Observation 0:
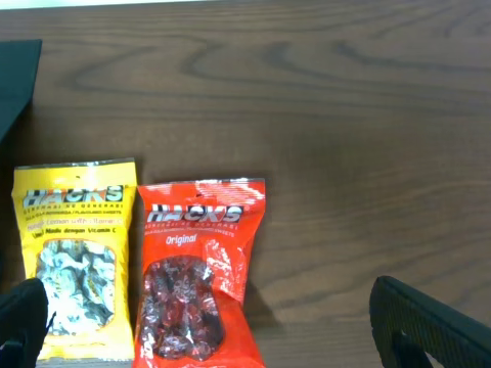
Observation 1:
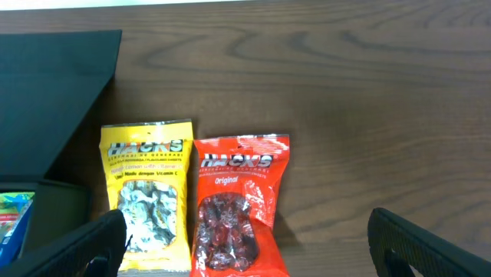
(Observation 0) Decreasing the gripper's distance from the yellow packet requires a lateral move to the left.
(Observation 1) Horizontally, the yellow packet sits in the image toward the left.
